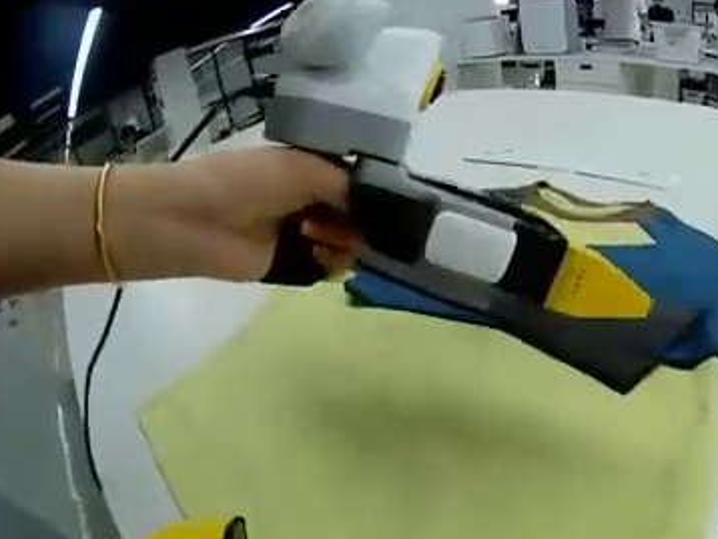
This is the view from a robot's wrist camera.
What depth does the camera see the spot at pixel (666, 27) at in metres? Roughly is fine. 1.50
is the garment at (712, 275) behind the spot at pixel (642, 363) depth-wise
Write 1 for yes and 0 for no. 1
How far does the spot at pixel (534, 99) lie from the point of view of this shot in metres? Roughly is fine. 0.90
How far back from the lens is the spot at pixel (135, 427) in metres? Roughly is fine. 0.29
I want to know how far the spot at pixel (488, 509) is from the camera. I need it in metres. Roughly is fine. 0.16
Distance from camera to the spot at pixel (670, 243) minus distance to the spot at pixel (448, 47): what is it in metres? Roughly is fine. -2.43
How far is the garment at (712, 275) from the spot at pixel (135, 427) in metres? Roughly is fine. 0.46
